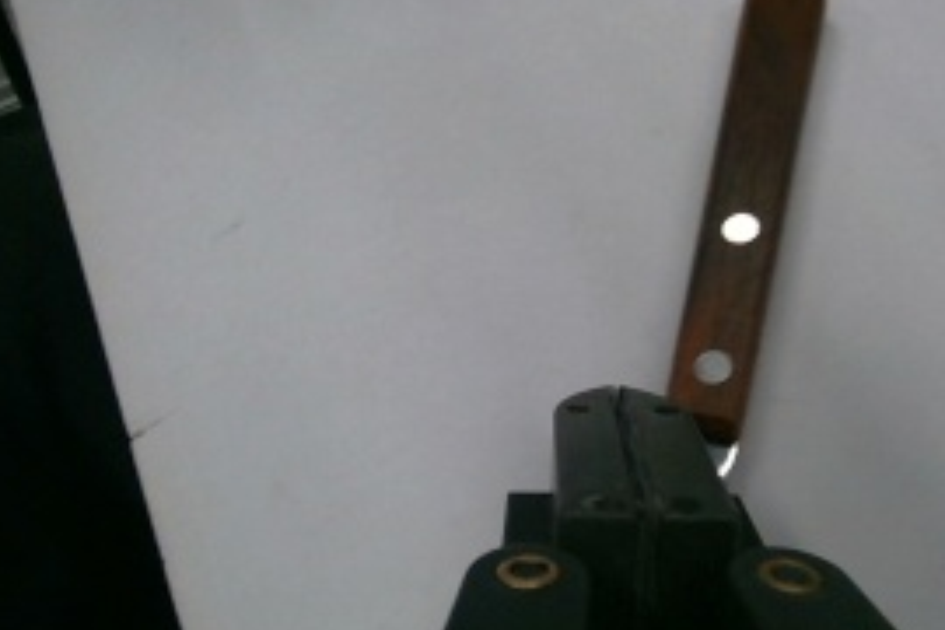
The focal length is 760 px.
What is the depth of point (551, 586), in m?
0.065
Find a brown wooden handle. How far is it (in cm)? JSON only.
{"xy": [743, 201], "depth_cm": 13.4}
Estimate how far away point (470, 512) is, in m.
0.129
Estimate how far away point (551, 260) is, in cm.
14.5
